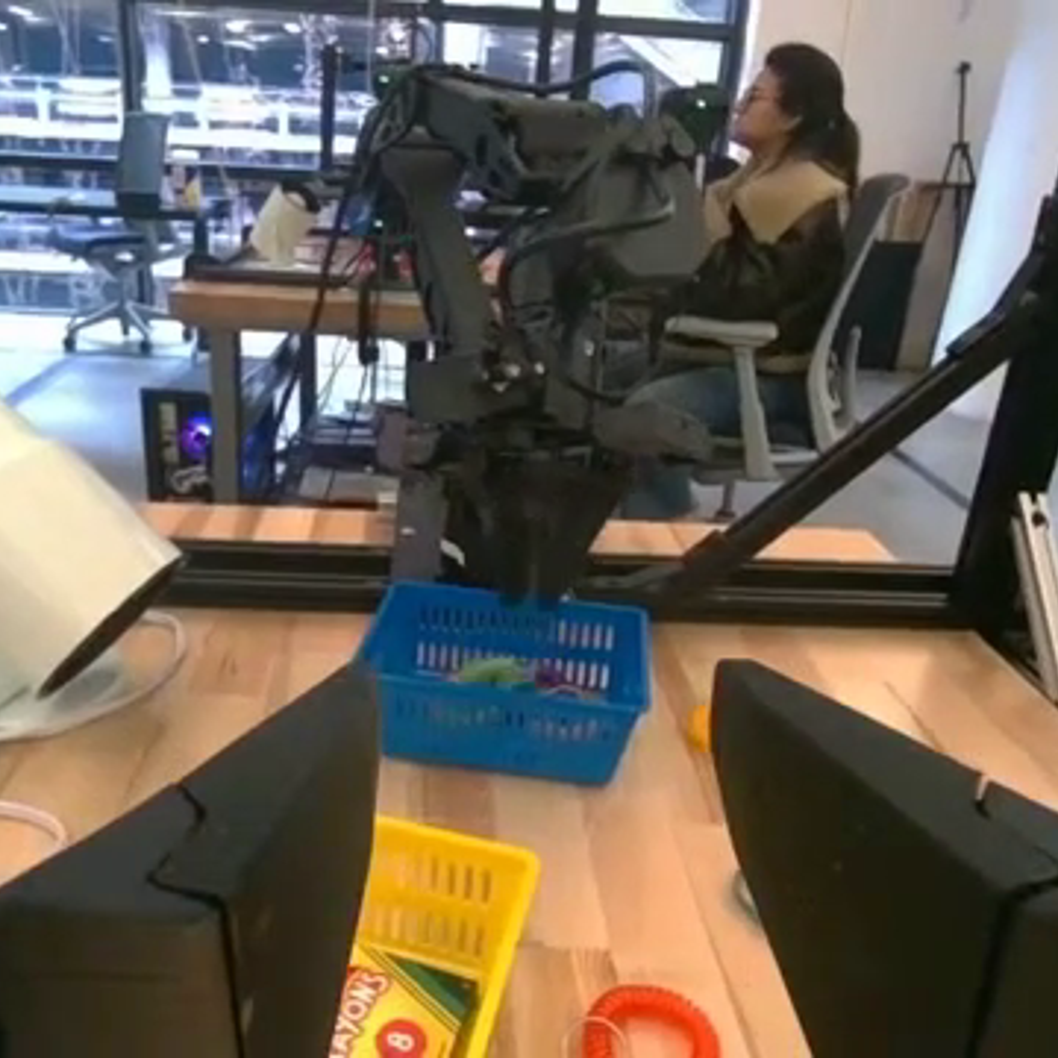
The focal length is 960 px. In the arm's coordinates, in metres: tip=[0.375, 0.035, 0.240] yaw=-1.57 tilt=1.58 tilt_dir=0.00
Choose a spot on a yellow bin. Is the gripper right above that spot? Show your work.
Yellow bin: pixel (448, 880)
Where the gripper would land: below the image
Offset right in the image ≈ -0.013 m
Offset up in the image ≈ 0.208 m
Image right, in the arm's axes = (cos(yaw), sin(yaw)) = (cos(-1.57), sin(-1.57)) = (0.001, -1.000)
Image up, in the arm's axes = (-sin(yaw), cos(yaw)) = (1.000, 0.001)
Move = offset right × image right + offset up × image up = -0.013 × (0.001, -1.000) + 0.208 × (1.000, 0.001) = (0.208, 0.013) m
Goal = tip + move = (0.375, 0.035) + (0.208, 0.013) = (0.583, 0.048) m
Length of the move = √(0.208² + 0.013²) = 0.208 m
Lined up (within 0.02 m)? 0.208 ≥ 0.02, so no
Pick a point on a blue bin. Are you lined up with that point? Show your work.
Blue bin: pixel (527, 733)
Where the gripper would land: below the image
Offset right in the image ≈ 0.025 m
Offset up in the image ≈ 0.328 m
Image right, in the arm's axes = (cos(yaw), sin(yaw)) = (cos(-1.57), sin(-1.57)) = (0.001, -1.000)
Image up, in the arm's axes = (-sin(yaw), cos(yaw)) = (1.000, 0.001)
Move = offset right × image right + offset up × image up = 0.025 × (0.001, -1.000) + 0.328 × (1.000, 0.001) = (0.328, -0.025) m
Goal = tip + move = (0.375, 0.035) + (0.328, -0.025) = (0.703, 0.010) m
Length of the move = √(0.328² + (-0.025)²) = 0.329 m
Lined up (within 0.02 m)? 0.329 ≥ 0.02, so no
